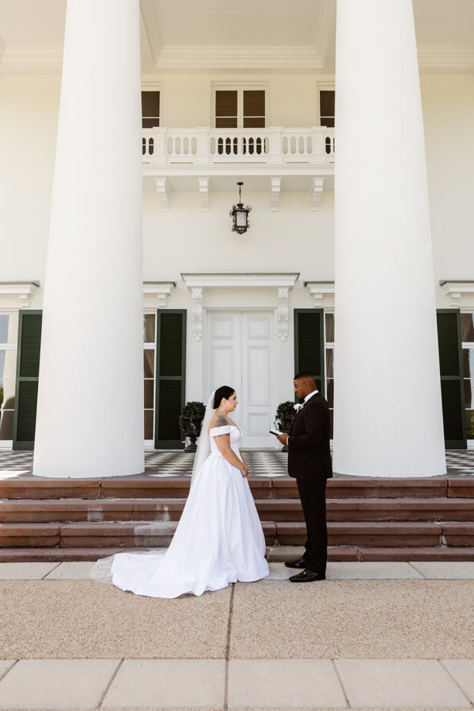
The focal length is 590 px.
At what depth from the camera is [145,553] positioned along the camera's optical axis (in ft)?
18.4

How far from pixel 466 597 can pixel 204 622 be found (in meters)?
2.04

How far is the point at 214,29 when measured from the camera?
11.7 m

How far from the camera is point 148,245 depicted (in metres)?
12.1

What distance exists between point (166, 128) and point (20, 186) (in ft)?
10.8

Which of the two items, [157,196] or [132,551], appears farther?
[157,196]

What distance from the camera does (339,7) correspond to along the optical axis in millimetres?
7614

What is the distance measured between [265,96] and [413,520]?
969cm

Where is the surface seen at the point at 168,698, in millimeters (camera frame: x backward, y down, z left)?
(-3013, 1737, 347)

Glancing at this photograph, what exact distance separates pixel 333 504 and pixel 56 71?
10845 mm

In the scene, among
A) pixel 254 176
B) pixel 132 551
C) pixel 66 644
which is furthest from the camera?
pixel 254 176

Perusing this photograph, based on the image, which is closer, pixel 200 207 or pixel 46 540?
pixel 46 540

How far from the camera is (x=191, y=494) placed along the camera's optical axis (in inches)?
202

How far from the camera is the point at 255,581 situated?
492 centimetres

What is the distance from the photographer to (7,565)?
5524 millimetres

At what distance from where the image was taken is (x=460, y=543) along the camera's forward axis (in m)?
5.87

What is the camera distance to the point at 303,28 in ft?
38.1

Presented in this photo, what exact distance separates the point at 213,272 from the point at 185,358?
184cm

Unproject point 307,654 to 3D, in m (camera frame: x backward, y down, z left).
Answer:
(-3.50, 1.77, -0.42)

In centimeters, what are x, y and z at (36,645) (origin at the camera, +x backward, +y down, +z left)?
(-366, 179, 123)

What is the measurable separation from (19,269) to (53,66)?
4.36m

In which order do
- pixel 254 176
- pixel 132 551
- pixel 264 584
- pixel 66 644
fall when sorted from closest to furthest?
pixel 66 644, pixel 264 584, pixel 132 551, pixel 254 176

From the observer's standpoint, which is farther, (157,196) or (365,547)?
(157,196)
